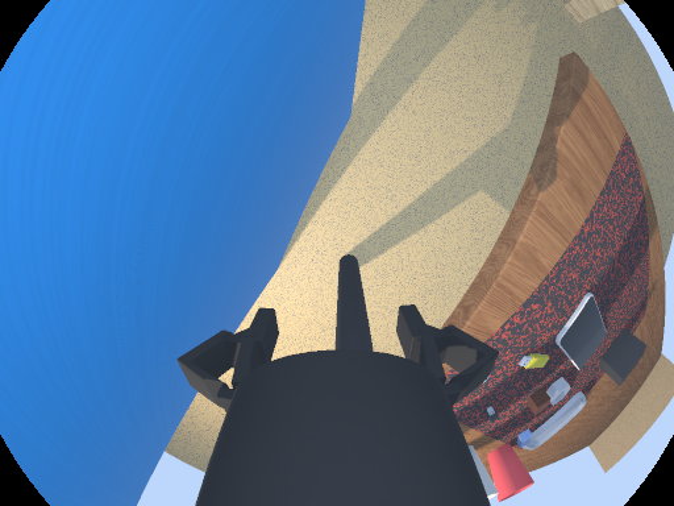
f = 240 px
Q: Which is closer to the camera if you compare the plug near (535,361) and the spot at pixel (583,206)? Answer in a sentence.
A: Of the two, the plug near (535,361) and the spot at pixel (583,206), the one nearest the camera is the spot at pixel (583,206).
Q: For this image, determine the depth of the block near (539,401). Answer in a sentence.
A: The camera sees the block near (539,401) at a depth of 19.6 centimeters.
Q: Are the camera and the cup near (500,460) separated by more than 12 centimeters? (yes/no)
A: Yes.
